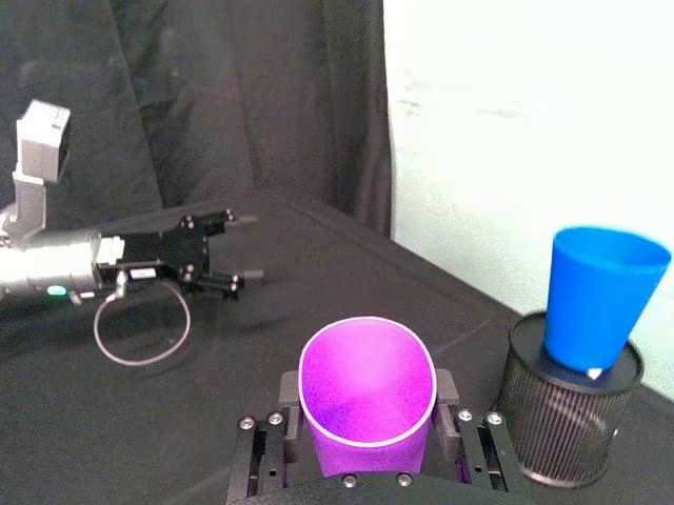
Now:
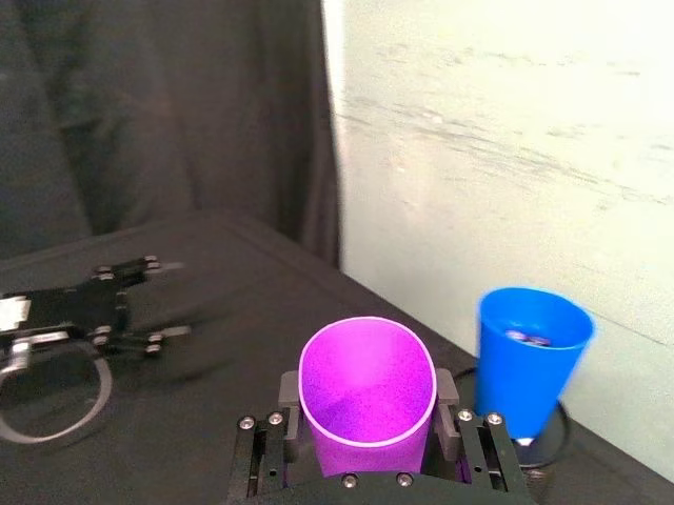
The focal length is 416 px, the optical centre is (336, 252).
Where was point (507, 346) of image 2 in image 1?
[582, 270]
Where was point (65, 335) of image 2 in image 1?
[156, 273]
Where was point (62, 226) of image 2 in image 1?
[138, 198]
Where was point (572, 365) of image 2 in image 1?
[649, 295]
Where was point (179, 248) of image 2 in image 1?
hidden
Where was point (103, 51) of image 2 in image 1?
[180, 34]
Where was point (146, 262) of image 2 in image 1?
[226, 215]
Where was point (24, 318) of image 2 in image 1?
[122, 256]
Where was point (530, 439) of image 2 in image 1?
[601, 369]
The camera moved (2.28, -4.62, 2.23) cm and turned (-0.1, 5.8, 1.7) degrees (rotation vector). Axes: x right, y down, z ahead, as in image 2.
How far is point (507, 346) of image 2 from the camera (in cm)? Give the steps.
Same point in image 1: (582, 270)
Lens distortion: small
With the camera's turn undone = (582, 270) rotated by (0.1, -5.8, -1.7) degrees = (529, 262)
Parallax in y = 262 - 346 = -84 px
Pixels from centre = 262 - 252 = 10 px
Depth = (focal length * move down - pixels from centre * move ahead) / parallax = (416 * (-4.62) - 10 * 2.23) / (-84) = (-1921.92 - 22.3) / (-84) = -1944.22 / (-84) = 23.1 cm
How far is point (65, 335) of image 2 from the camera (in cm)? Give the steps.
Same point in image 1: (156, 273)
Lens distortion: small
With the camera's turn undone = (156, 273) rotated by (0.1, -5.8, -1.7) degrees = (104, 280)
Parallax in y = 280 - 335 = -55 px
Pixels from centre = 280 - 252 = 28 px
Depth = (focal length * move down - pixels from centre * move ahead) / parallax = (416 * (-4.62) - 28 * 2.23) / (-55) = (-1921.92 - 62.44) / (-55) = -1984.36 / (-55) = 36.1 cm
